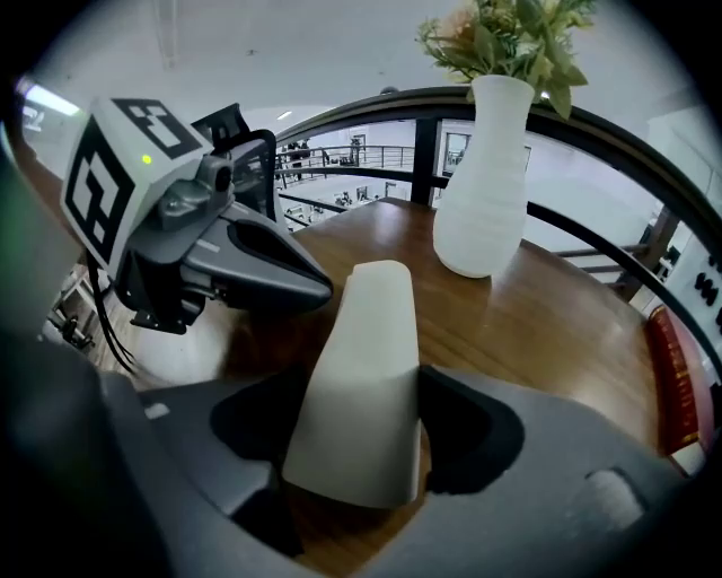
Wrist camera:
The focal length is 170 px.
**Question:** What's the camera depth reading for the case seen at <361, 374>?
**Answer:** Around 0.085 m.

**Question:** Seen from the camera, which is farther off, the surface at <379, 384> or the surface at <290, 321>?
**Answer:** Looks like the surface at <290, 321>.

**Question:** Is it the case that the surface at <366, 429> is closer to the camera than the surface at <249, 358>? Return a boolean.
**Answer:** true

